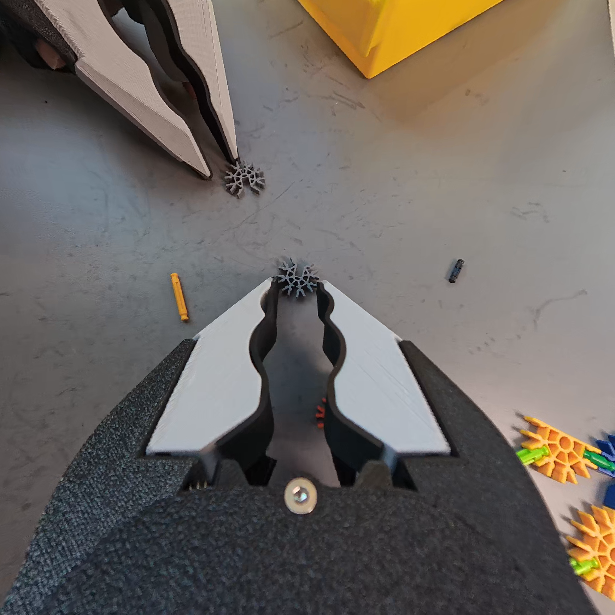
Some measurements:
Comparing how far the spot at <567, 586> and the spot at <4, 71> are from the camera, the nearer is the spot at <567, 586>.
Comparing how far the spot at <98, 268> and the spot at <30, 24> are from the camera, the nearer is the spot at <30, 24>.
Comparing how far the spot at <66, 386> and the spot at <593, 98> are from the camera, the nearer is the spot at <66, 386>.
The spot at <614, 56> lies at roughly 22 cm from the camera.
